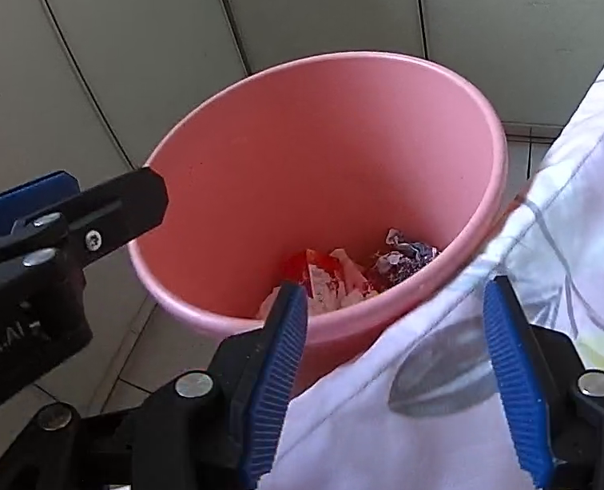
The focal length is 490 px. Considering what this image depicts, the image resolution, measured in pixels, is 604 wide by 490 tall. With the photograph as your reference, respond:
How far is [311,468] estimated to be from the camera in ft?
0.545

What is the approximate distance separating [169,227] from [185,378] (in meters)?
0.232

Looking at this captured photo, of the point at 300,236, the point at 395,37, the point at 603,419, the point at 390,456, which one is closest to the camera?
the point at 603,419

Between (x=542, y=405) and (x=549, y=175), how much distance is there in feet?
0.600

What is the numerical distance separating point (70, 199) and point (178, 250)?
0.629 feet

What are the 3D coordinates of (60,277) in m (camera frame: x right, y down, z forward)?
(-0.045, 0.007, 0.083)

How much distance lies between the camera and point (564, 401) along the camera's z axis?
0.073 metres

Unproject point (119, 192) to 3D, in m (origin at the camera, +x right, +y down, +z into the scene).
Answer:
(-0.053, -0.013, 0.135)

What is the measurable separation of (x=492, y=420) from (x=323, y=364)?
88 millimetres

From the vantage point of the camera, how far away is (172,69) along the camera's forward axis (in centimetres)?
77.2

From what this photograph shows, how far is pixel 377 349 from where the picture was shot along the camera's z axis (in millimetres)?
191

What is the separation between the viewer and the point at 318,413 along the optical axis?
0.179 meters

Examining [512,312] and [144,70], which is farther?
[144,70]

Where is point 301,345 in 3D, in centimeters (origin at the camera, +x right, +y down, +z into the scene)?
(-0.1, 2.4, 11.7)

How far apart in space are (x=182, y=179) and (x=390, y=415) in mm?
217

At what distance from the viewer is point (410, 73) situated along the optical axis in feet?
1.014

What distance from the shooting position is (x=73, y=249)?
4.43 inches

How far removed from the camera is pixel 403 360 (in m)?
0.184

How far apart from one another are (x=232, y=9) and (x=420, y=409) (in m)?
0.870

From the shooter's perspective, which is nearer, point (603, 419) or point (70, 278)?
point (603, 419)

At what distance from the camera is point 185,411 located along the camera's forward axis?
0.257 feet

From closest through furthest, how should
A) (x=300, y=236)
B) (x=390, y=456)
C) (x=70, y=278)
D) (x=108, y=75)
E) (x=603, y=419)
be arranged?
(x=603, y=419)
(x=70, y=278)
(x=390, y=456)
(x=300, y=236)
(x=108, y=75)

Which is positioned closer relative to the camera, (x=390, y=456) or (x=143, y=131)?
(x=390, y=456)
